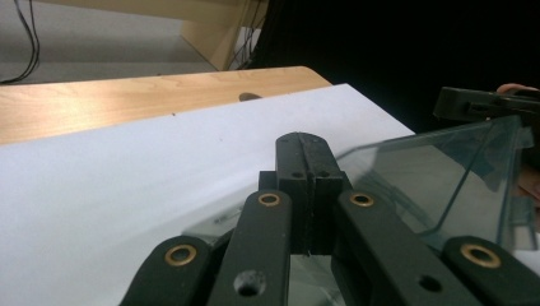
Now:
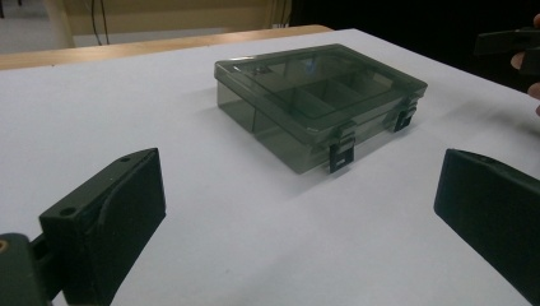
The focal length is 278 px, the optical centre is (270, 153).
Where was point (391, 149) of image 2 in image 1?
out of view
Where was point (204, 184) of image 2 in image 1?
out of view
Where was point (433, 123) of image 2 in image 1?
hidden
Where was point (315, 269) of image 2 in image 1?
out of view
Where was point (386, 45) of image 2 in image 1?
[382, 116]
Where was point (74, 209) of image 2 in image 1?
on the gripper
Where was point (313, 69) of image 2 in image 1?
hidden
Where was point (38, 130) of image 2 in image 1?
out of view
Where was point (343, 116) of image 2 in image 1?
out of view
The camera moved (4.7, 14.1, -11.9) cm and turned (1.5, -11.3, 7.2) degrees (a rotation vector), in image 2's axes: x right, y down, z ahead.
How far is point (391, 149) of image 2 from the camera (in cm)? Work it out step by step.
Match in image 1: out of view, so can't triangulate
Depth ≈ 28.0 cm
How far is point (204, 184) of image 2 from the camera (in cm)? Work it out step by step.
Match in image 1: out of view, so can't triangulate
Depth ≈ 20.6 cm
